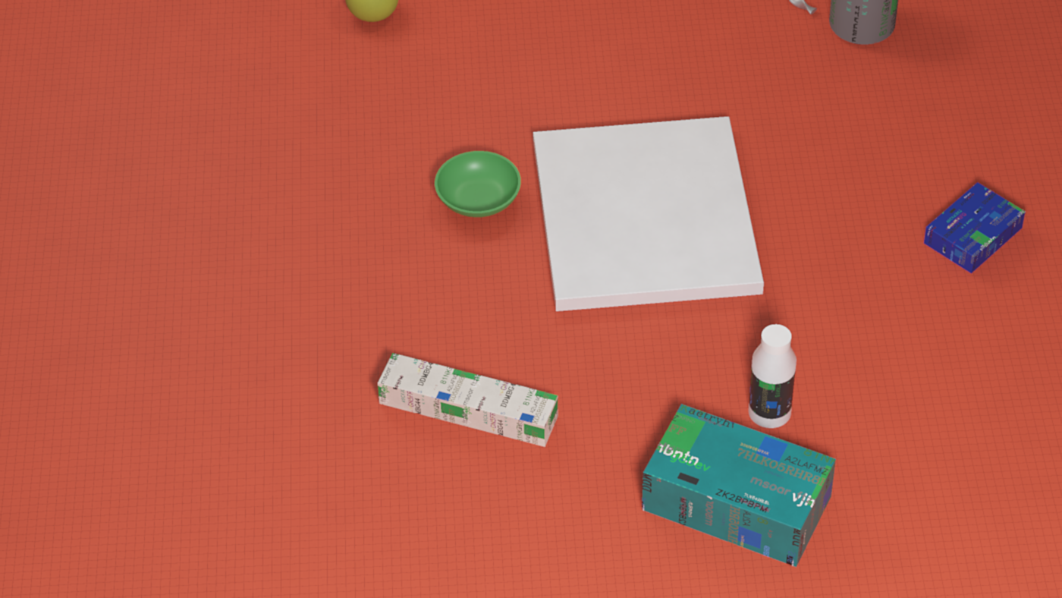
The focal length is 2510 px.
The range from the camera to the box @ (645, 214) is 2.81 meters.
The range from the camera to the spot at (743, 357) is 2.70 meters.
The spot at (624, 549) appears at a camera distance of 2.53 meters.
The spot at (667, 187) and the box @ (645, 214) are 0.05 meters apart.
The z-distance from the camera to the spot at (72, 195) is 2.87 meters.
The camera sees the spot at (558, 35) at a depth of 3.04 meters.
The spot at (802, 465) appears at a camera distance of 2.52 meters.
